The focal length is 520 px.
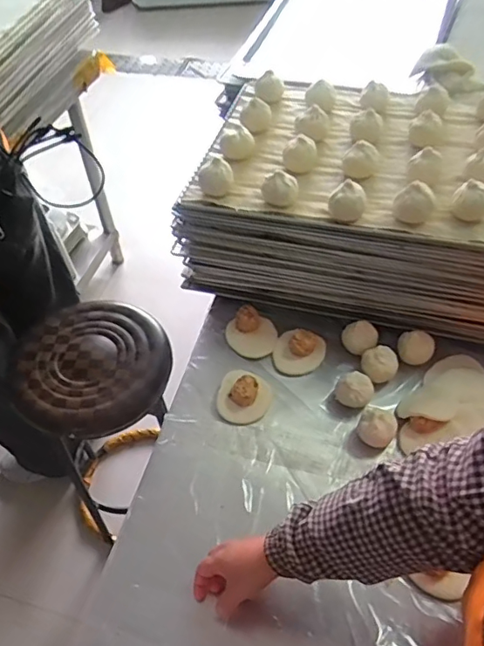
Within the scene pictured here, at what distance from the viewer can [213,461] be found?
0.719 m

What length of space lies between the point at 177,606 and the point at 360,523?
0.290 meters

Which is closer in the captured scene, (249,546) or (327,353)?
(249,546)

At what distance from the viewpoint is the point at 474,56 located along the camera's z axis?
1499 mm

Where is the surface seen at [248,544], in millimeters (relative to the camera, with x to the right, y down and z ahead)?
(8, 245, 552)

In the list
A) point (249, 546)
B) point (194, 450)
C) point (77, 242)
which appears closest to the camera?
point (249, 546)

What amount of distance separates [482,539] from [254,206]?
57.2 cm

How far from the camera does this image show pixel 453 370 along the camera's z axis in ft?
2.638

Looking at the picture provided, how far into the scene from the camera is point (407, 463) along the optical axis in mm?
436

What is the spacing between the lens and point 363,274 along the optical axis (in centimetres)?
82.9

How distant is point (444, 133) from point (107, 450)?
3.857 ft

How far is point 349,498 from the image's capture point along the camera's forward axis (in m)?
0.471

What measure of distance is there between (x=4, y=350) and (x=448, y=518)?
37.13 inches

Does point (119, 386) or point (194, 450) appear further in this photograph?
point (119, 386)

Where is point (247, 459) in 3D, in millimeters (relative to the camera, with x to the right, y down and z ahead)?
(7, 195, 721)

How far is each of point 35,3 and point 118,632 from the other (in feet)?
4.967

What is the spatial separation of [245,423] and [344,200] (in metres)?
0.346

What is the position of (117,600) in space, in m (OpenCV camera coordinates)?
(-0.151, 0.335, 0.593)

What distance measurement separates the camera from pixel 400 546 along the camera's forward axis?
0.430 meters

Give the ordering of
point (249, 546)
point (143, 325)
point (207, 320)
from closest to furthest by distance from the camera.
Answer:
point (249, 546) < point (207, 320) < point (143, 325)

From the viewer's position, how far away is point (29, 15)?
1.414 meters

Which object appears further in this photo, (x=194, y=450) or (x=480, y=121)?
(x=480, y=121)

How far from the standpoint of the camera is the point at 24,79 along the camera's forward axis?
54.71 inches
